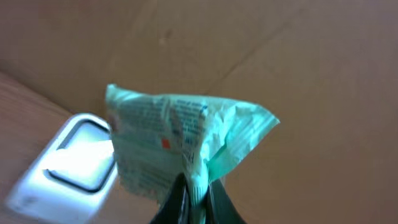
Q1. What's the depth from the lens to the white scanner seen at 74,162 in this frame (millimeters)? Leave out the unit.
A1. 246

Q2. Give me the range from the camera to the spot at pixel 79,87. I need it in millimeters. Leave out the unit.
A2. 324

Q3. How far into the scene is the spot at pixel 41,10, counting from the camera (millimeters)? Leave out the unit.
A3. 257

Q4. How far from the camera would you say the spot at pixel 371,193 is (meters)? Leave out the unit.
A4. 0.409

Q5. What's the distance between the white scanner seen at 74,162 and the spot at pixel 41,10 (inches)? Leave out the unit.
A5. 7.9

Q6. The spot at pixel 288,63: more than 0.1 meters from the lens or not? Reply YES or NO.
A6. YES.

